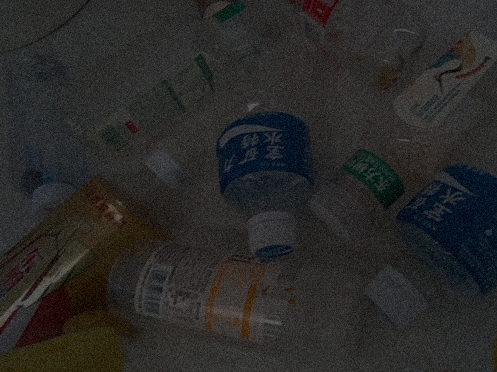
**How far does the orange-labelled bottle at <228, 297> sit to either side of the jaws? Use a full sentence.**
With respect to the gripper tips, the lateral displacement of the orange-labelled bottle at <228, 297> is 4.1 centimetres left.

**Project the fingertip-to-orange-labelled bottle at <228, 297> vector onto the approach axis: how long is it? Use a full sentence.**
Looking down the gripper's axis, the fingertips are behind the orange-labelled bottle at <228, 297> by 9.1 centimetres.

